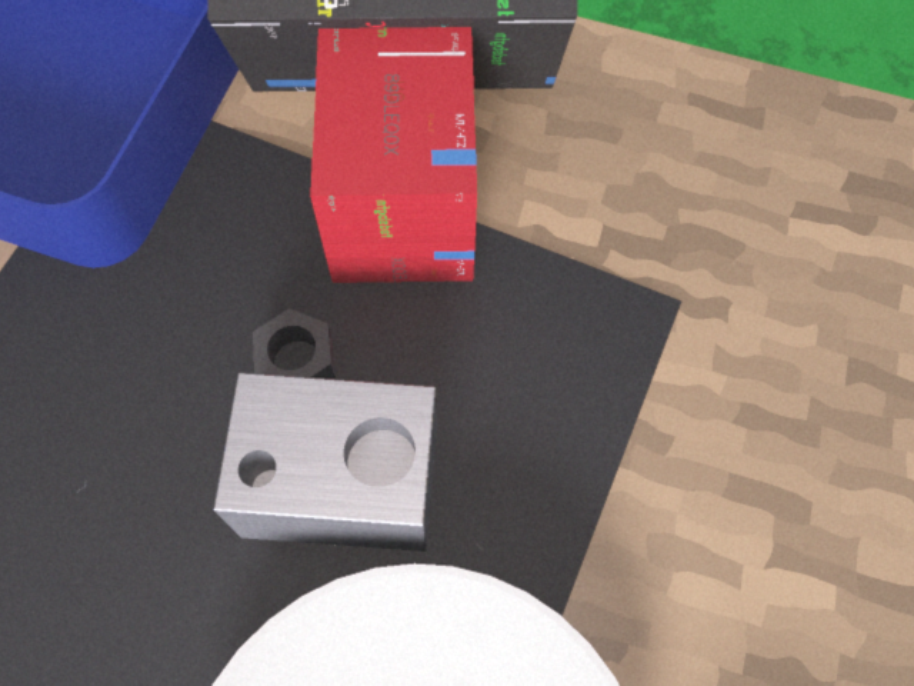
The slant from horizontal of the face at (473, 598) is 57 degrees.
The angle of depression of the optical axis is 67 degrees.
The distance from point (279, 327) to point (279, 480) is 8.3 centimeters.
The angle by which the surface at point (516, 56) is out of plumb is 20 degrees.
